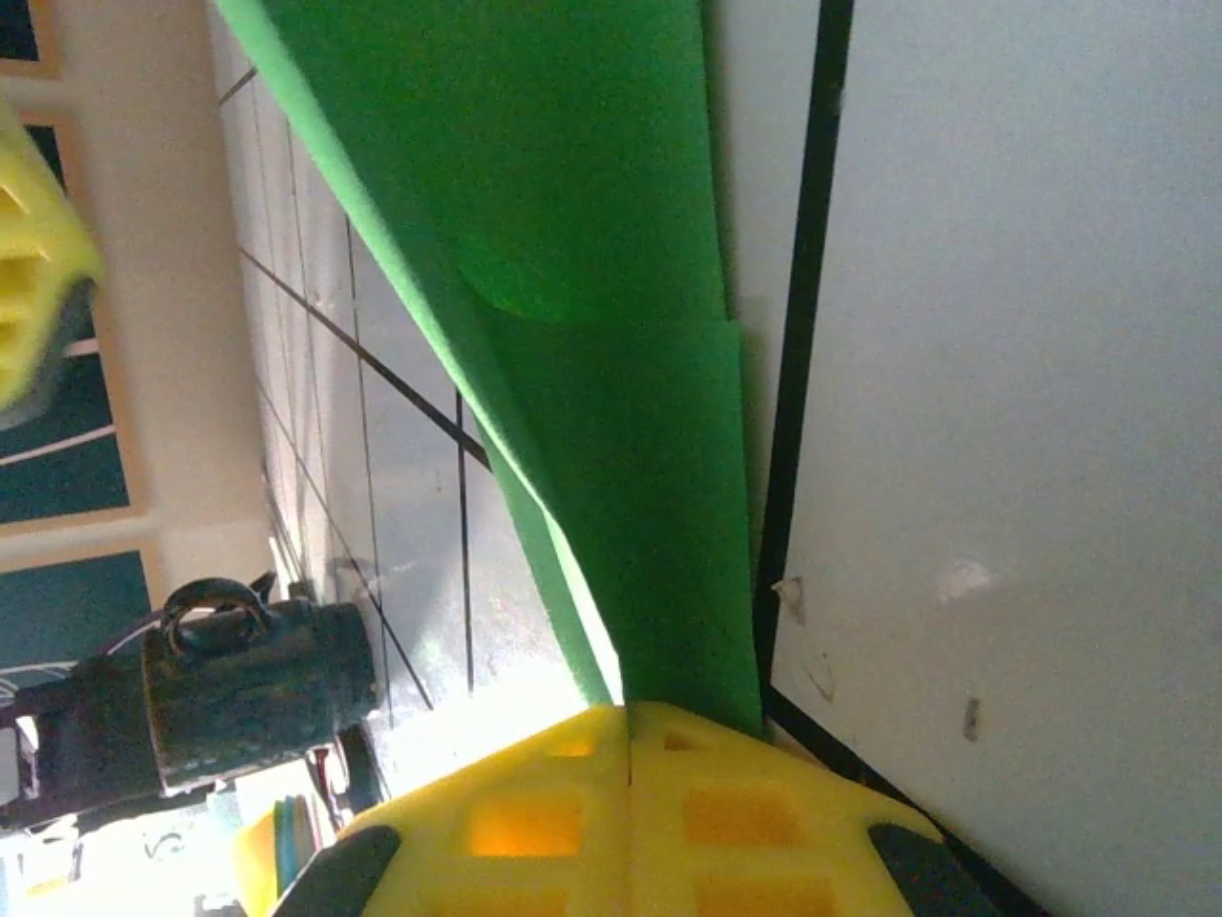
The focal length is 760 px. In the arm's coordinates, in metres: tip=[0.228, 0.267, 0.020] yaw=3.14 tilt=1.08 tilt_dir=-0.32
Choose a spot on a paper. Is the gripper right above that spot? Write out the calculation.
Paper: pixel (573, 287)
Going straight down, the gripper lands at: (699, 721)
Error right in the picture: about -0.005 m
Error up in the picture: about 0.055 m
Picture right, in the arm's axes = (cos(yaw), sin(yaw)) = (cos(3.14), sin(3.14)) = (-1.000, 0.002)
Picture up, in the arm's axes = (-sin(yaw), cos(yaw)) = (-0.002, -1.000)
Move = error right * picture right + error up * picture up = -0.005 * (-1.000, 0.002) + 0.055 * (-0.002, -1.000) = (0.005, -0.055) m
New position = tip + move = (0.228, 0.267) + (0.005, -0.055) = (0.233, 0.212) m
Length of the move = sqrt(0.005^2 + (-0.055)^2) = 0.055 m
Lined up (within 0.02 m)? 0.055 >= 0.02, so no
